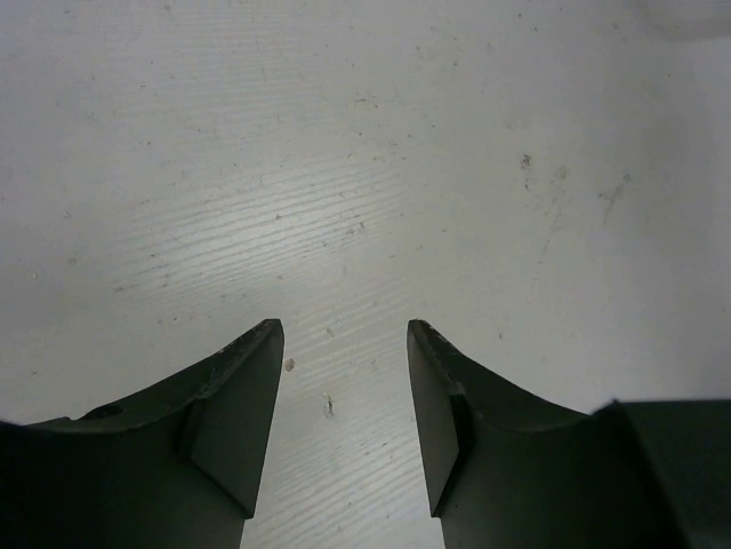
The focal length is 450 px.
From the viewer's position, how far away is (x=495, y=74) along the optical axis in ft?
0.941

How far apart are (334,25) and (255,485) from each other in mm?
231

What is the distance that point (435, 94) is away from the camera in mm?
264

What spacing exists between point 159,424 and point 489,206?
238mm

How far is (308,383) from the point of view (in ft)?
0.674

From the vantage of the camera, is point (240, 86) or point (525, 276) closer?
point (240, 86)

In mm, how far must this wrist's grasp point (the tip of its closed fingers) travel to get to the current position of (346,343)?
68

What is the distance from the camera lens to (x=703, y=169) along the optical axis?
36.8cm

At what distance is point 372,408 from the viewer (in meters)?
0.216

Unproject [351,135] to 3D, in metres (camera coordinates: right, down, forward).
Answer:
(-0.003, -0.077, 0.236)

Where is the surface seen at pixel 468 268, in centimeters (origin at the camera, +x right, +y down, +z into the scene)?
(6.4, -0.7, 25.3)

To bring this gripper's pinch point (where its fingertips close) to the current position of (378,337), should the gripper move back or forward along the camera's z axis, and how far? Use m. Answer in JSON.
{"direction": "forward", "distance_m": 0.074}

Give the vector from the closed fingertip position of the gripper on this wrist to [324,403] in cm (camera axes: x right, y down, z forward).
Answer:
(-1.0, 4.0, 5.8)

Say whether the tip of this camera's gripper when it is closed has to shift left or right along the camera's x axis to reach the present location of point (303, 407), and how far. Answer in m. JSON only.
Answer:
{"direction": "left", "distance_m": 0.020}

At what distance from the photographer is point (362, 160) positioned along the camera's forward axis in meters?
0.236

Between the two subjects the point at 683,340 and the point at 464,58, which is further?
the point at 683,340

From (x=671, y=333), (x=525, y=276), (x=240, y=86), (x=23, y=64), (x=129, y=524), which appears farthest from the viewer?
(x=671, y=333)

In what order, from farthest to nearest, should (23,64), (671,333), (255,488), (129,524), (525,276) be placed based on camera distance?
(671,333)
(525,276)
(23,64)
(255,488)
(129,524)

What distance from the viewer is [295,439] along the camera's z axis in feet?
0.653

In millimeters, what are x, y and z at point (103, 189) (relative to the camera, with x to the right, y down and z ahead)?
(-106, -38, 184)

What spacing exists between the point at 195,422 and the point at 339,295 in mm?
145

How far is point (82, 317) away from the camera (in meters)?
0.173

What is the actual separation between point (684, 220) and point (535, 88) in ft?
0.545

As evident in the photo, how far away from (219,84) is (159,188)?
0.060m

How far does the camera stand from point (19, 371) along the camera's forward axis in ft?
0.535

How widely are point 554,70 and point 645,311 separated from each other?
18.2cm

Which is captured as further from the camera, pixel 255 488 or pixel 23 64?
pixel 23 64
